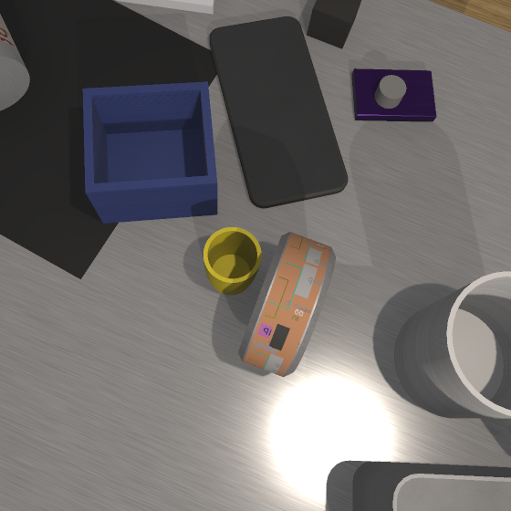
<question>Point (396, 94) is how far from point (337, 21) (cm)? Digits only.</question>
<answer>7</answer>
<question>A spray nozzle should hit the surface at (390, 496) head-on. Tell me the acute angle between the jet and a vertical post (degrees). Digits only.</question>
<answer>88</answer>
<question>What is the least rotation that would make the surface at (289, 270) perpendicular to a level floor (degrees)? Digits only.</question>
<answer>79</answer>
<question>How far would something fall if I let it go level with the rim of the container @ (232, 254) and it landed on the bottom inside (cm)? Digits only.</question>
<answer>5</answer>
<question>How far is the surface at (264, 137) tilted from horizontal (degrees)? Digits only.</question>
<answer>0</answer>
